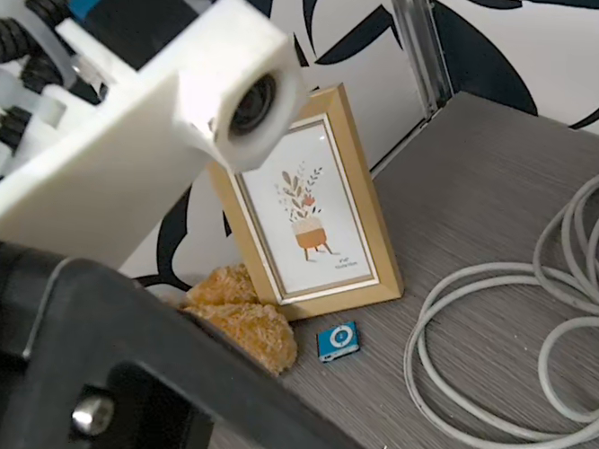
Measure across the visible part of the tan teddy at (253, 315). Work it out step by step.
Physical span ≈ 11.1 cm
Edges: (203, 280), (296, 346)
Span in the image = √((296 - 203)² + (346 - 280)²) = 114 px
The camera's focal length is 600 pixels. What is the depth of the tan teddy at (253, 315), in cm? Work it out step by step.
Depth = focal length · physical span / span in the image = 600 · 11.1 / 114 = 58.4 cm
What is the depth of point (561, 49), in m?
0.612
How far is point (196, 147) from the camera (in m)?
0.148
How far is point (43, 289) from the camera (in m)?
0.103
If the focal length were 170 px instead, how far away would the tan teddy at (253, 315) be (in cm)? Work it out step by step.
Depth = focal length · physical span / span in the image = 170 · 11.1 / 114 = 16.6 cm
